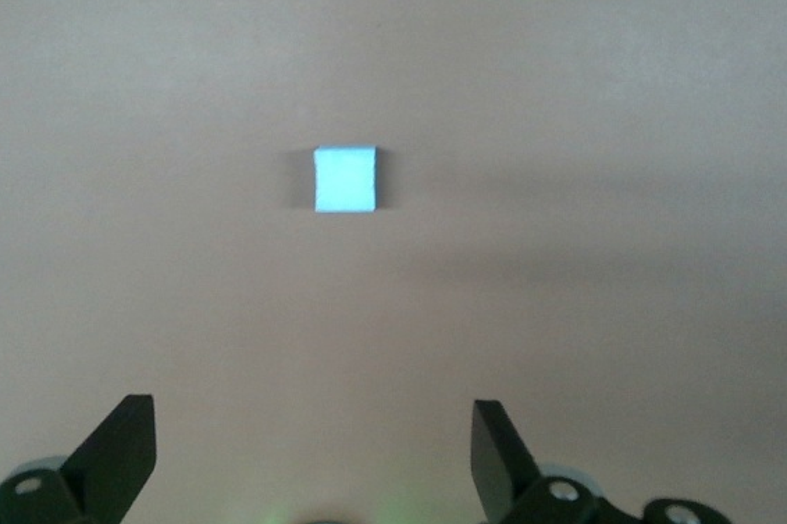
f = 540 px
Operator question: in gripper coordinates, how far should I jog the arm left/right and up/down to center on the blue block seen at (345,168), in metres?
Move 0.007 m right and 0.087 m up.

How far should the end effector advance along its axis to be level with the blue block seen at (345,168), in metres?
That'd be 0.381 m.

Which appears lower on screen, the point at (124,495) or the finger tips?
The point at (124,495) is lower in the frame.

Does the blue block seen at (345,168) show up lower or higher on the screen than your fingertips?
The blue block seen at (345,168) is higher in the picture.

